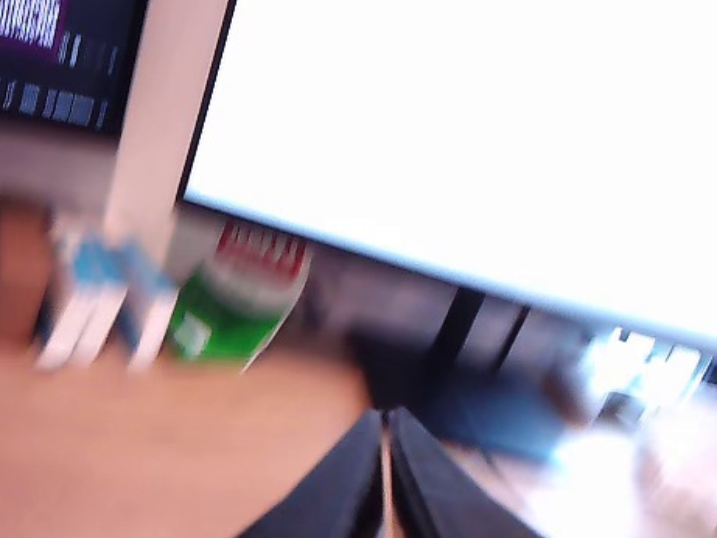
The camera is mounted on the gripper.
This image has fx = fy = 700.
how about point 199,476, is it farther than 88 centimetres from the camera no
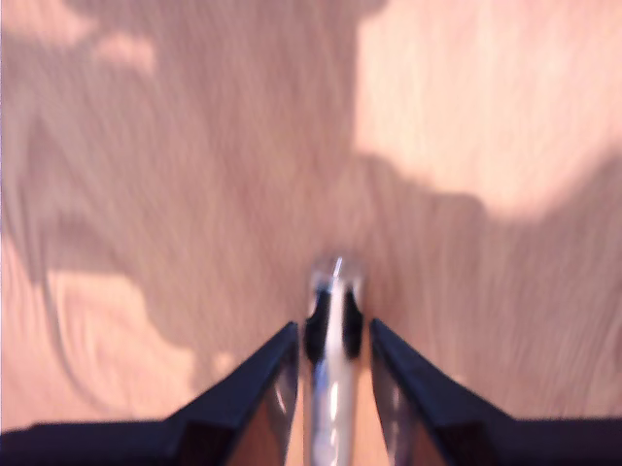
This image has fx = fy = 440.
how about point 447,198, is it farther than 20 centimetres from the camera no
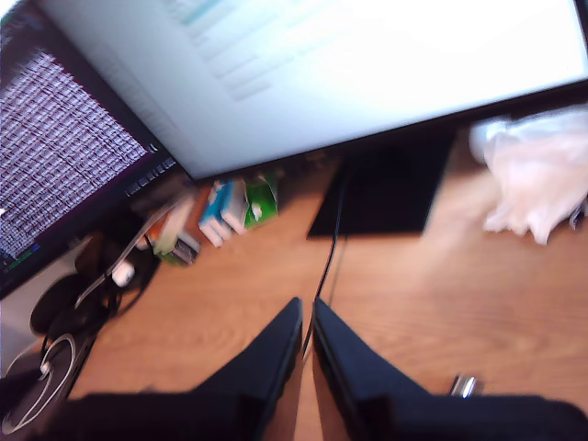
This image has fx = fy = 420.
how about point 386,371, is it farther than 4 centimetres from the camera yes
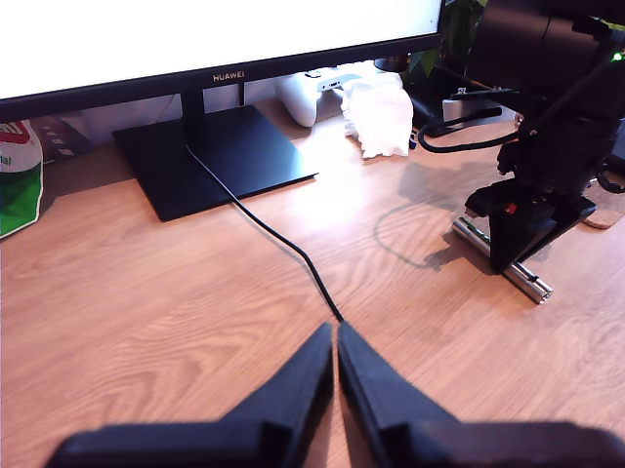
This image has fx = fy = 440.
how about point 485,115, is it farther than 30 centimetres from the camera yes
